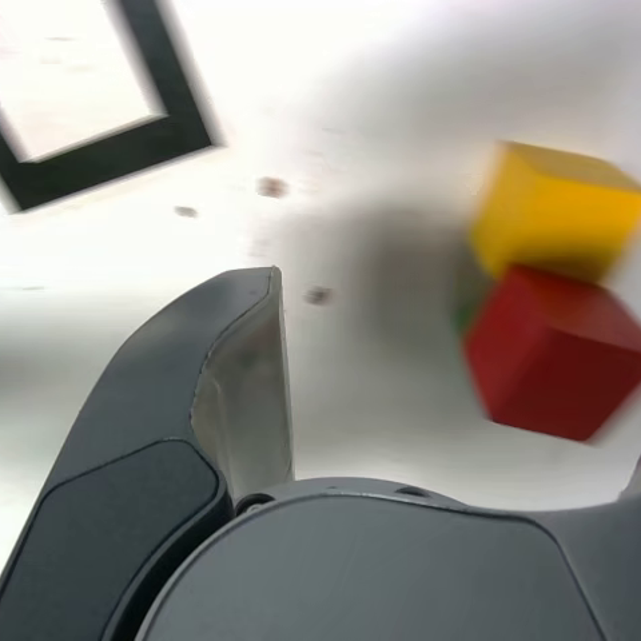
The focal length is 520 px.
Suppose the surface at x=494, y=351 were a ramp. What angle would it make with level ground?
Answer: approximately 89°
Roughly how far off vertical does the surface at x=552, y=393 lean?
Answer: approximately 87°
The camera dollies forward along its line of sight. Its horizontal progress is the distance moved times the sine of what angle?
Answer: approximately 35°
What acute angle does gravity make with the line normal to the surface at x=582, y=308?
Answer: approximately 89°
